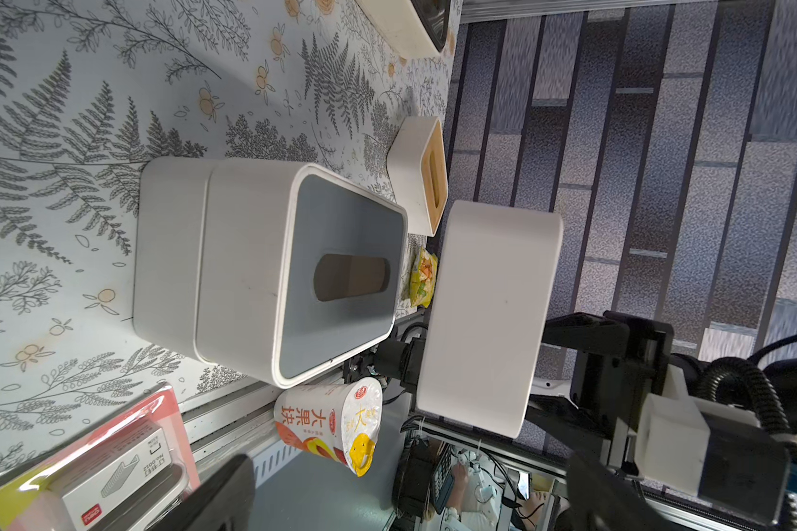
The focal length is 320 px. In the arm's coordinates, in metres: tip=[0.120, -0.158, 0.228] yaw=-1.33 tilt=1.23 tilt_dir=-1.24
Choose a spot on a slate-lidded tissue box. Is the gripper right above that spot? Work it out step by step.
Slate-lidded tissue box: pixel (269, 260)
Where the gripper would land: (7, 334)
Error right in the image ~ 0.063 m
Error up in the image ~ 0.029 m
Image right, in the arm's axes = (cos(yaw), sin(yaw)) = (cos(-1.33), sin(-1.33)) = (0.238, -0.971)
Image up, in the arm's axes = (-sin(yaw), cos(yaw)) = (0.971, 0.238)
Move = error right * image right + error up * image up = 0.063 * (0.238, -0.971) + 0.029 * (0.971, 0.238) = (0.043, -0.054) m
Target = tip + move = (0.120, -0.158) + (0.043, -0.054) = (0.163, -0.212) m
Length of the move = sqrt(0.043**2 + (-0.054)**2) = 0.069 m
Lined up (within 0.02 m)? 0.069 >= 0.02, so no
